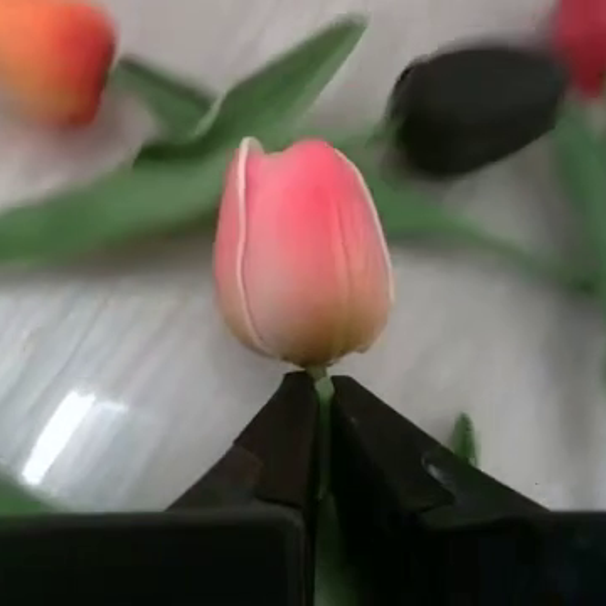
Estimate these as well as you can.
Query: Which way would you flick the black tulip at <477, 95>, left or right from the camera's view, to shrink its gap to the pink tulip at <302, 253>?
A) right
B) left
Result: B
Query: In a coordinate system for this image where y increases upward, would the pink tulip at <302, 253> get a lower y value than the black tulip at <477, 95>?
A) no
B) yes
Result: B
Query: If the camera image is displayed rotated a half-turn, which side, left or right, would the black tulip at <477, 95> be on relative to the pink tulip at <302, 253>?
A) left
B) right
Result: A
